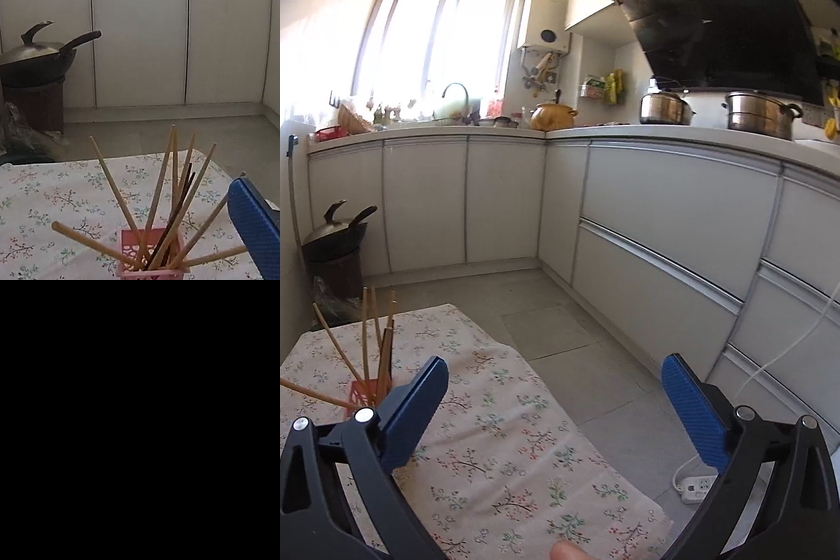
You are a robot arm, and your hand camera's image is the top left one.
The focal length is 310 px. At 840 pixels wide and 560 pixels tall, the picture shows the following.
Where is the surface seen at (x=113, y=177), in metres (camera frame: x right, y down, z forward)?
(-0.050, 0.075, 0.602)

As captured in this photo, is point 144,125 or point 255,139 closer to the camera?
point 255,139

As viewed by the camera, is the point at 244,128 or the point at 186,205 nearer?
the point at 186,205

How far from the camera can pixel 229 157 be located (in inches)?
46.38

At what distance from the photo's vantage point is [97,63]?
1.26 m

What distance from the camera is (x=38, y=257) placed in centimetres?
42.5

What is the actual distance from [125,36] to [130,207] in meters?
0.87

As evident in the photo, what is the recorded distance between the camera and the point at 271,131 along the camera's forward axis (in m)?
1.34

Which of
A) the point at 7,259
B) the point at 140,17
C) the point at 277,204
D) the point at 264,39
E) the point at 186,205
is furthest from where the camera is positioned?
the point at 264,39

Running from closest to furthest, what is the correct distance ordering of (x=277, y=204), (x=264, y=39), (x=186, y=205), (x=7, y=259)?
(x=186, y=205) < (x=7, y=259) < (x=277, y=204) < (x=264, y=39)

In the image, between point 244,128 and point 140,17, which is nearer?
point 140,17

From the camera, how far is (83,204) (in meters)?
0.53

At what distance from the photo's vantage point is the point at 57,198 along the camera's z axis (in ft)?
1.78

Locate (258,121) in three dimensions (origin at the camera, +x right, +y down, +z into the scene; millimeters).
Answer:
(580, -78, 1430)

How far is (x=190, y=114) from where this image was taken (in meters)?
1.43

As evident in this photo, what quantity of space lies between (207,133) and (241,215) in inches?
49.57

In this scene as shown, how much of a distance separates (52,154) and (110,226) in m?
0.62

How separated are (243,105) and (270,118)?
148mm

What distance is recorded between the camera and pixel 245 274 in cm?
40.1

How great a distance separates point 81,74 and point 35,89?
1.013 ft

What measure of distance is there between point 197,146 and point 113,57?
50.9 cm

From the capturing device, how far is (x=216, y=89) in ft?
4.53

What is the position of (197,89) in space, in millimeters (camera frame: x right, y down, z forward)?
(265, -223, 1370)
